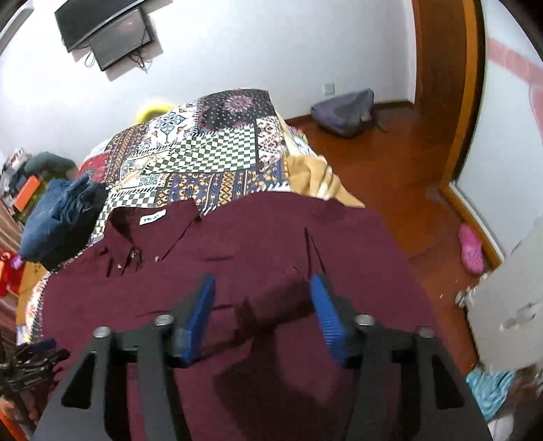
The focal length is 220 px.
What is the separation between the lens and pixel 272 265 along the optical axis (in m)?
0.191

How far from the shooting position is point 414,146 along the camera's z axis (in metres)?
1.147

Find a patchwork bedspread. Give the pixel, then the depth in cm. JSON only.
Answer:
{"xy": [216, 143], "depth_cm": 53.6}

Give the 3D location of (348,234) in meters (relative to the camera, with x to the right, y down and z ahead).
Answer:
(0.090, 0.016, 0.242)

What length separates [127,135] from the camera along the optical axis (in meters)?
0.637

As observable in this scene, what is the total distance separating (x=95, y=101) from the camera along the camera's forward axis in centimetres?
93.8

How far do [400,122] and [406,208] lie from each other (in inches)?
35.90

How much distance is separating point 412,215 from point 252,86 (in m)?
1.227

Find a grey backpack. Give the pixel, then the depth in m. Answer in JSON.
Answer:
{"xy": [342, 112], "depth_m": 1.189}

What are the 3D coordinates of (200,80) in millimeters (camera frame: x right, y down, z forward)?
(-445, -898, 1127)

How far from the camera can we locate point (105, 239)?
29.9 centimetres

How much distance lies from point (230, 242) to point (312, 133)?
4.438ft

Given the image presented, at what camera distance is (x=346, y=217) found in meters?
0.265

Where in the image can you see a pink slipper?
(472, 249)

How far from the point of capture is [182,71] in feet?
3.411

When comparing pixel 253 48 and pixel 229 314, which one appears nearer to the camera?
pixel 229 314

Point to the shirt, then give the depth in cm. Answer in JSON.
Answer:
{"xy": [233, 245], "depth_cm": 22.6}

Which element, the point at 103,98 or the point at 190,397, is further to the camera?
the point at 103,98

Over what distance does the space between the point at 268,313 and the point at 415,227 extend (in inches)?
36.07

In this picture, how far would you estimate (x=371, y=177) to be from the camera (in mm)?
1048

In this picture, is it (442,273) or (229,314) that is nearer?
(229,314)
